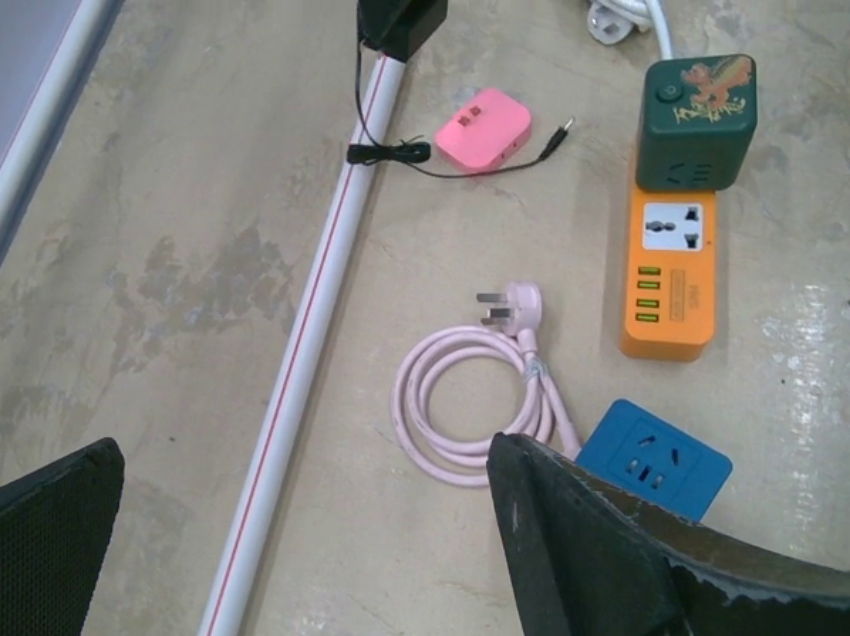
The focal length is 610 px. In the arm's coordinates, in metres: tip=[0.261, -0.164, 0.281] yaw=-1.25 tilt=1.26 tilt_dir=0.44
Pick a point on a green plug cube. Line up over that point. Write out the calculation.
Green plug cube: pixel (700, 91)
Where the gripper would land: (475, 540)
Gap right in the picture ≈ 0.157 m
Gap up in the picture ≈ 0.230 m
Picture right, in the arm's axes = (cos(yaw), sin(yaw)) = (cos(-1.25), sin(-1.25)) = (0.315, -0.949)
Picture up, in the arm's axes = (-sin(yaw), cos(yaw)) = (0.949, 0.315)
Move = gap right × picture right + gap up × picture up = 0.157 × (0.315, -0.949) + 0.230 × (0.949, 0.315) = (0.268, -0.077) m
Goal = tip + move = (0.261, -0.164) + (0.268, -0.077) = (0.529, -0.241) m
Distance to move = √(0.268² + (-0.077)²) = 0.279 m
Lined up to begin with (within 0.02 m)? 0.279 ≥ 0.02, so no
